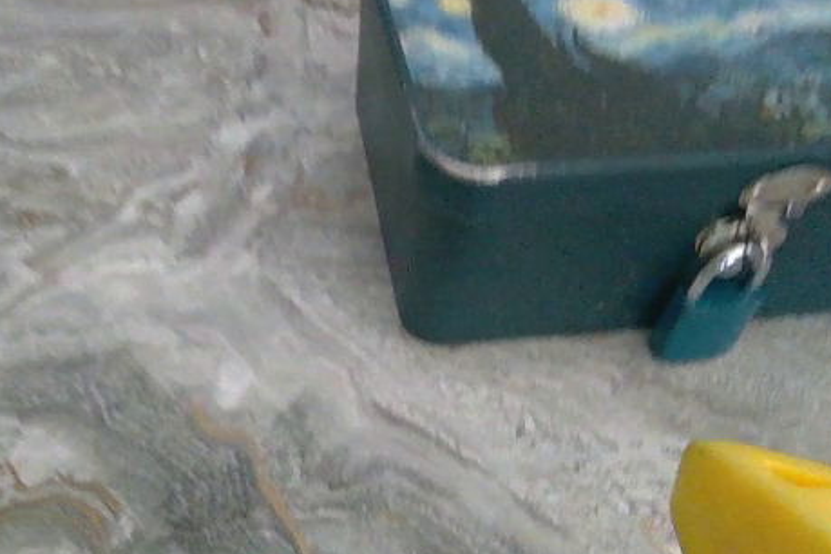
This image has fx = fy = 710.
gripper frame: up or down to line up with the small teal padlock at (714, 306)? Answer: down
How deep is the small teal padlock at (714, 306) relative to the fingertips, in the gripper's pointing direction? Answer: approx. 3.8 in
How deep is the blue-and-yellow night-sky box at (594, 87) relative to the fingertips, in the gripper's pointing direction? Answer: approx. 4.1 in
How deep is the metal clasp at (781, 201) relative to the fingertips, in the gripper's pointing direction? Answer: approx. 3.5 in
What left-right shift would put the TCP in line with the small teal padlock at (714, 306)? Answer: 4.2 in right
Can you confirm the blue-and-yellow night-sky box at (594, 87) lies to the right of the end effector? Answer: yes
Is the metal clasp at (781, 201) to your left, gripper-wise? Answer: no
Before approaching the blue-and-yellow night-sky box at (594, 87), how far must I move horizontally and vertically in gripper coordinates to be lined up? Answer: 2.7 in right; 1.0 in up
